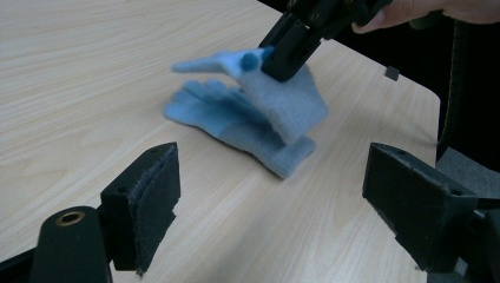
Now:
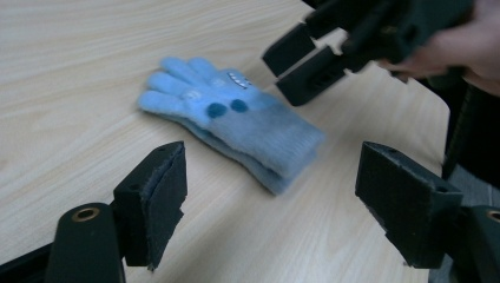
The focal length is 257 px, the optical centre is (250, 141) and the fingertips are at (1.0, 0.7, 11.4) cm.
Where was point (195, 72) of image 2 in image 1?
[208, 89]
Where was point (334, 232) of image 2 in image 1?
[339, 211]
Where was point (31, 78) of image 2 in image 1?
[74, 105]
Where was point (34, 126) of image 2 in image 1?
[82, 142]
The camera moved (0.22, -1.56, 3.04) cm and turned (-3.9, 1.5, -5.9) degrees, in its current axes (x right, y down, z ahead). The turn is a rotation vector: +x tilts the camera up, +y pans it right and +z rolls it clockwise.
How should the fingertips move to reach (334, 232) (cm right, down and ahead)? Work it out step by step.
Same point in image 1: (339, 211)
Lens distortion: small
Without the rotation = (339, 211) rotated by (3.9, -1.5, 5.9) degrees = (324, 200)
Disparity in y = 200 - 232 = -32 px
Pixels from centre = 200 - 141 = 59 px
Depth = (focal length * move down - pixels from centre * move ahead) / disparity = (257 * (-1.56) - 59 * 3.04) / (-32) = (-400.92 - 179.36) / (-32) = -580.28 / (-32) = 18.1 cm
Right of the camera = (x - centre x) * depth / focal length = (334 - 250) * 18.1 / 257 = 5.9 cm
Down from the camera = (y - centre y) * depth / focal length = (232 - 141) * 18.1 / 257 = 6.4 cm
Offset = (right, down, depth) - fingertips = (5.9, 6.4, 18.1) - (1.0, 0.7, 11.4) = (4.9, 5.7, 6.7) cm
Between the fingers? no
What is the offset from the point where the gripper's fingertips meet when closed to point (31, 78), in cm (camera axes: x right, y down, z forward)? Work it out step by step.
Same point in image 1: (74, 105)
Lens distortion: small
Without the rotation = (74, 105) rotated by (3.9, -1.5, 5.9) degrees = (67, 67)
Disparity in x = 67 - 31 = 36 px
Pixels from centre = 67 - 250 = -183 px
Depth = (focal length * move right - pixels from centre * move ahead) / disparity = (257 * 0.22 - (-183) * 3.04) / 36 = (56.54 - (-556.32)) / 36 = 612.86 / 36 = 17.0 cm
Right of the camera ≈ -14.7 cm
Down from the camera ≈ -4.2 cm
Offset = (right, down, depth) - fingertips = (-14.7, -4.2, 17.0) - (1.0, 0.7, 11.4) = (-15.7, -4.9, 5.6) cm
Between the fingers? no
